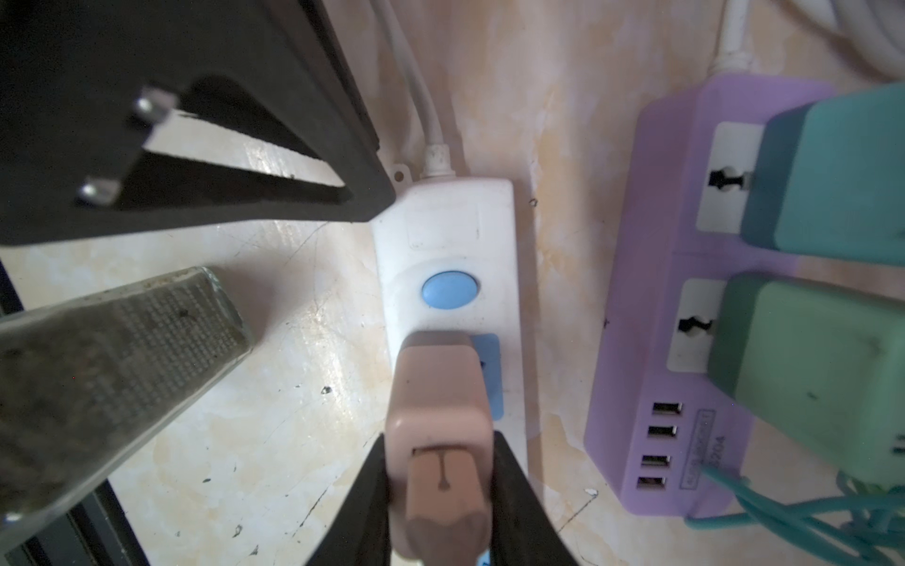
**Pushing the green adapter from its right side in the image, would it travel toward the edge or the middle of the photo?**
the middle

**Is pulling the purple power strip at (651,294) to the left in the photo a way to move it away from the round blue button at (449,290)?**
no

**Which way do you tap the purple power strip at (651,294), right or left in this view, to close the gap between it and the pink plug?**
left

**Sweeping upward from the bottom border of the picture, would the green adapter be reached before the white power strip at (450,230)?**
yes

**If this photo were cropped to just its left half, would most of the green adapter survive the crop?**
no

